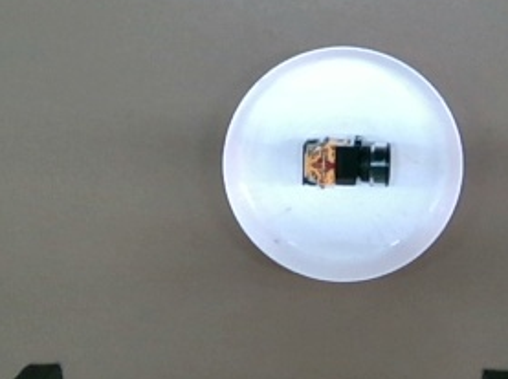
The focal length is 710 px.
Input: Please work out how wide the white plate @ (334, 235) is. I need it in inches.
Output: around 7.3 inches
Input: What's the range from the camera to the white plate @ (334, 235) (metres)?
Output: around 0.568 metres
